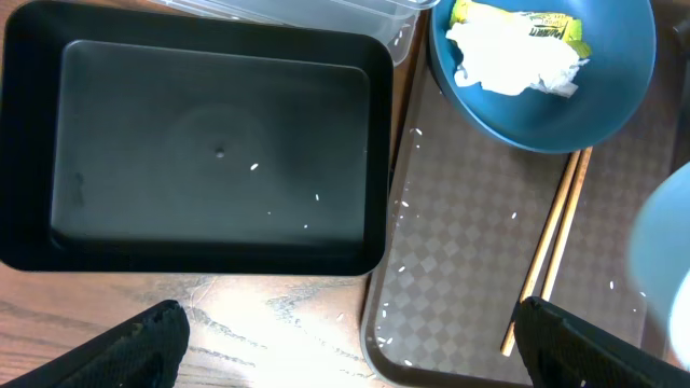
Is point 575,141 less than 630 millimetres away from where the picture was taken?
yes
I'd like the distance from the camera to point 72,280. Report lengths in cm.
approx. 28 centimetres
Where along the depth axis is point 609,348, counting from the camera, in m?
approx. 0.06 metres
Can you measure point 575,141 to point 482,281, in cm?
approx. 15 centimetres
